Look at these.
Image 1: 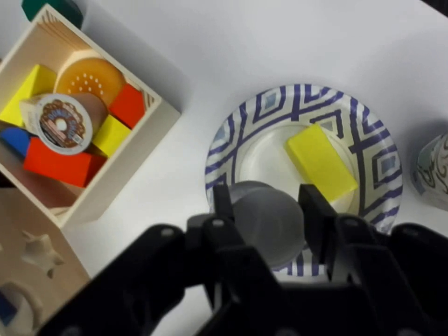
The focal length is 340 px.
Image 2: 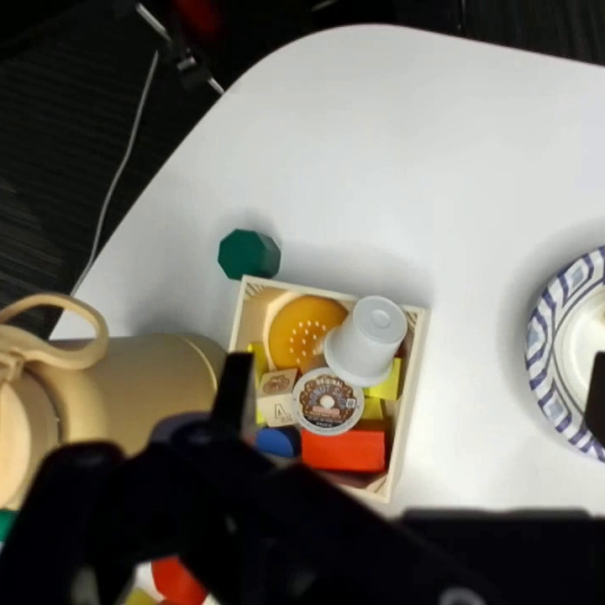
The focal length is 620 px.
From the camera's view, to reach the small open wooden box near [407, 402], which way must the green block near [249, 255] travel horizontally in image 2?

Right.

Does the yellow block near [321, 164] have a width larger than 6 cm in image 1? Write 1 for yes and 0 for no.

0

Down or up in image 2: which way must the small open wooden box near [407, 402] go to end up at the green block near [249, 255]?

Up.

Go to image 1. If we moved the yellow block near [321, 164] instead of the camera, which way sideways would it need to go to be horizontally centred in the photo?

Left.

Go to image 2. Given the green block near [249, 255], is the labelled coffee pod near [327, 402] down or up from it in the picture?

Down.

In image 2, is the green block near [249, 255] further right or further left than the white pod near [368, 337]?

Left.

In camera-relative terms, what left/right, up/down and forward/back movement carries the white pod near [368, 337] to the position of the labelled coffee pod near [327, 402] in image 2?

Left: 2.5 cm; down: 4.7 cm; forward: 3.2 cm.

